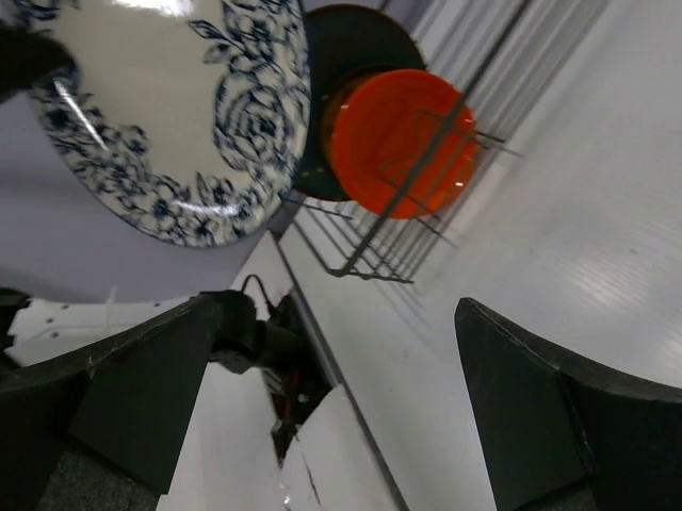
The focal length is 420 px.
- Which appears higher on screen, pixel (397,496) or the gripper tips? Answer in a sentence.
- In the photo, the gripper tips appear higher than pixel (397,496).
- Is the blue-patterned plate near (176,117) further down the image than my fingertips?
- No.
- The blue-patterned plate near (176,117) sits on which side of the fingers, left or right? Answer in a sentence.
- To center on the blue-patterned plate near (176,117), the arm must translate left.
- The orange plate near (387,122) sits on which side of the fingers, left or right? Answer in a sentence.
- To center on the orange plate near (387,122), the arm must translate right.
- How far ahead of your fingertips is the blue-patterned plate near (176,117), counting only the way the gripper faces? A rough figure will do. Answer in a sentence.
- Only counting the approach direction, the blue-patterned plate near (176,117) is forward of the fingertip plane by 6 inches.
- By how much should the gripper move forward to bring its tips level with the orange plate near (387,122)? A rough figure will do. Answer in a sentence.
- The remaining forward travel before the fingers are even with the orange plate near (387,122) is 11 inches.
